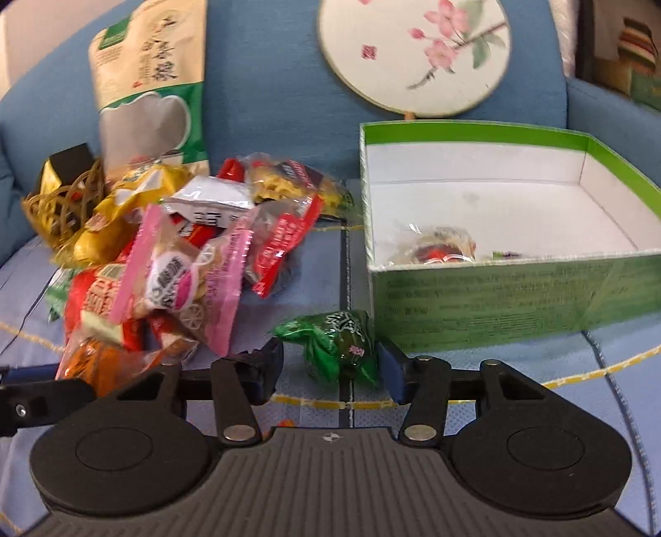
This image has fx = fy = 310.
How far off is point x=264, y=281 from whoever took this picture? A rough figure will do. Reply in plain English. About 0.17 m.
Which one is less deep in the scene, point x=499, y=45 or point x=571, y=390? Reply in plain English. I'd say point x=571, y=390.
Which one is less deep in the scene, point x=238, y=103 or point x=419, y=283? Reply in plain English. Point x=419, y=283 is nearer.
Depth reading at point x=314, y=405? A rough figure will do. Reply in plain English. Looks like 0.15 m.
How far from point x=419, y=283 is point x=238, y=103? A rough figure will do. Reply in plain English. Just about 0.30 m.
